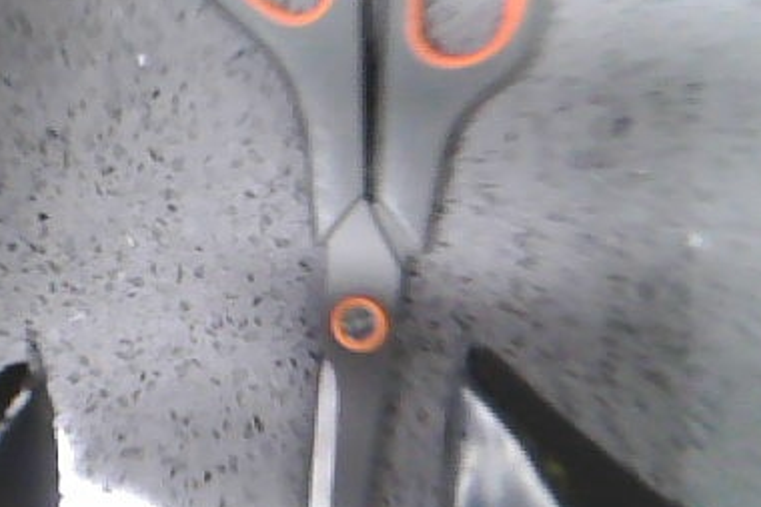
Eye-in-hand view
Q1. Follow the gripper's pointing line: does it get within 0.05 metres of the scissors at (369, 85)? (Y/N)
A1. Y.

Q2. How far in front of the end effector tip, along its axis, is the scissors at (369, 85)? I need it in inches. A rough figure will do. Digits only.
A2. 4

